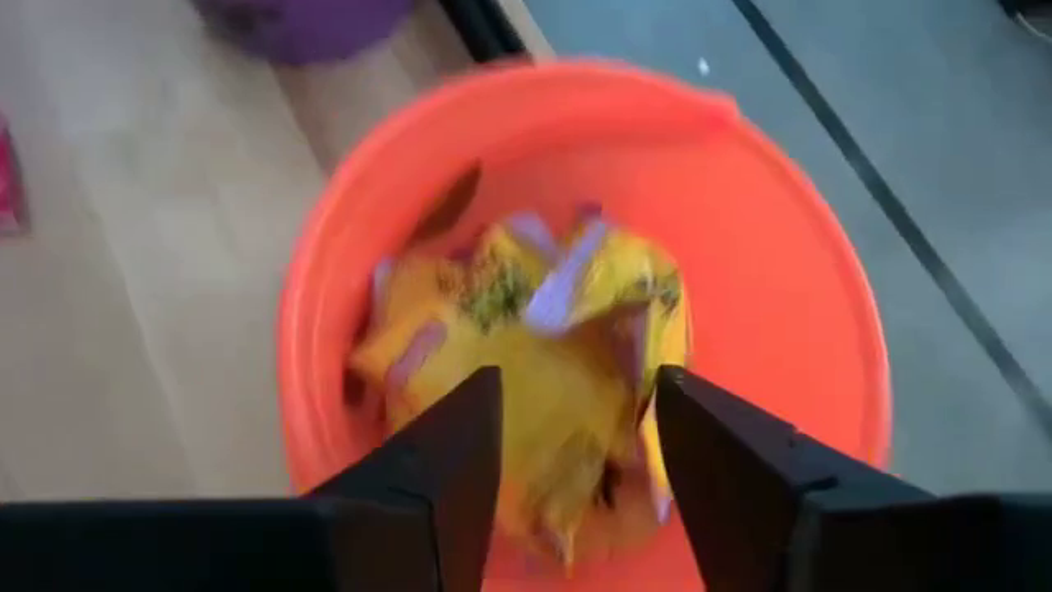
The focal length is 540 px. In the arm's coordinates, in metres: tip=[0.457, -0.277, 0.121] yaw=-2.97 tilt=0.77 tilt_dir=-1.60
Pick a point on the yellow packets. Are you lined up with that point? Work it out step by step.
Yellow packets: pixel (543, 354)
Going straight down, the gripper lands at: (561, 408)
Gap right in the image ≈ -0.005 m
Gap up in the image ≈ 0.013 m
Image right, in the arm's axes = (cos(yaw), sin(yaw)) = (cos(-2.97), sin(-2.97)) = (-0.985, -0.171)
Image up, in the arm's axes = (-sin(yaw), cos(yaw)) = (0.171, -0.985)
Move = gap right × image right + gap up × image up = -0.005 × (-0.985, -0.171) + 0.013 × (0.171, -0.985) = (0.007, -0.012) m
Target = tip + move = (0.457, -0.277) + (0.007, -0.012) = (0.464, -0.289) m
Distance to move = √(0.007² + (-0.012)²) = 0.014 m
Lined up (within 0.02 m)? 0.014 < 0.02, so yes
